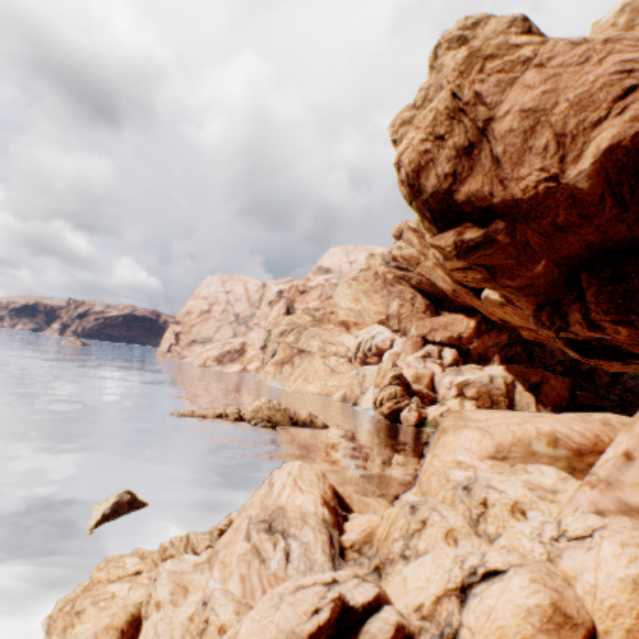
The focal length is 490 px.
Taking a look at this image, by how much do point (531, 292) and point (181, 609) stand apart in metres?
40.9

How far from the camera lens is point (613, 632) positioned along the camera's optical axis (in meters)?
7.00

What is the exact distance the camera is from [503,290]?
4759 cm

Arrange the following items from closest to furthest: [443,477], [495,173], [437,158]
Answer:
[443,477], [495,173], [437,158]

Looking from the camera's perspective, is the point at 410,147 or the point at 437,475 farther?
the point at 410,147

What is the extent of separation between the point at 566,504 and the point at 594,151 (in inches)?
1157

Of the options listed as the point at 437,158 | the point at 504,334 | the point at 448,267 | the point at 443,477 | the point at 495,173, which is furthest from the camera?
the point at 504,334

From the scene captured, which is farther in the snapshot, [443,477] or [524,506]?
[443,477]

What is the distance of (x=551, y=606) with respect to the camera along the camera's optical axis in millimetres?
6990

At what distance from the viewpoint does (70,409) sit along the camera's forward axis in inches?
1715

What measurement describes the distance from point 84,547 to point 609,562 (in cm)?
1777

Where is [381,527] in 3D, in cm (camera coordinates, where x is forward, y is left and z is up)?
(1047, -131, -458)

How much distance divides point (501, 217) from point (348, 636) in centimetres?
3535

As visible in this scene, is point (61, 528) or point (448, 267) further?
point (448, 267)

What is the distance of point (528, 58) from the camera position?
37.3 m

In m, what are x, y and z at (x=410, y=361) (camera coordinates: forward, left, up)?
(73.40, -12.84, -6.69)

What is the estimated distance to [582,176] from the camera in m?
33.2

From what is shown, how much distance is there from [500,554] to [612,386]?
261ft

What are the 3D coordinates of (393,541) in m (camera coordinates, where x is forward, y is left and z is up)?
(9.58, -1.43, -4.46)

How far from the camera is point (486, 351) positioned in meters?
77.4

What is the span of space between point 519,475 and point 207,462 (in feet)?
85.0

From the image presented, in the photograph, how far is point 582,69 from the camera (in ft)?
114

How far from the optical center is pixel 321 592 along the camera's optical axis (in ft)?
23.9
